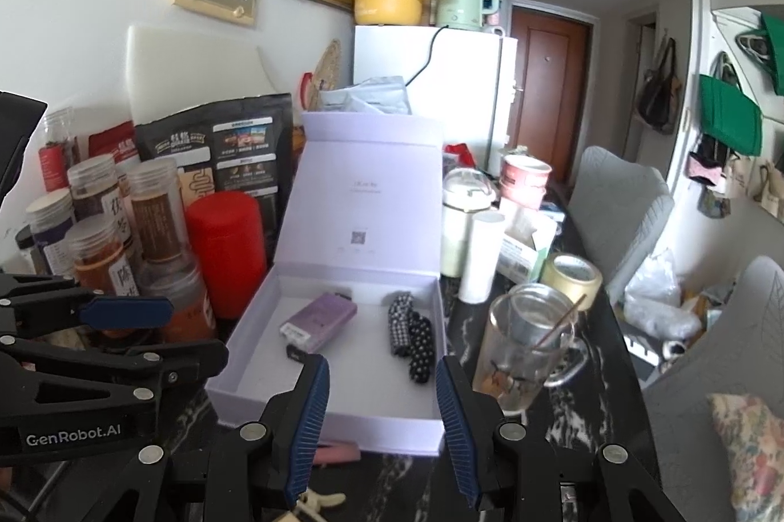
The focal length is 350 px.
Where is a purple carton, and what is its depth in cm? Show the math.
Location: (320, 320)
Endpoints: (287, 346), (352, 300)
Apparent size = √((352 - 287)² + (346 - 300)²) = 80 px
True size ≈ 9.5 cm
Distance = focal length · true size / apparent size = 350 · 9.5 / 80 = 41.6 cm
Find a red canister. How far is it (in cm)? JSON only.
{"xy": [228, 253], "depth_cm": 38.4}
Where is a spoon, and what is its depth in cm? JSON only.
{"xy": [558, 324], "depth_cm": 30.9}
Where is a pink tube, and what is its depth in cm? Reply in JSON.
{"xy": [336, 453], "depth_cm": 28.2}
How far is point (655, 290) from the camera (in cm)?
152.4
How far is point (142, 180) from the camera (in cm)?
27.6
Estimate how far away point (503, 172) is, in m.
0.56
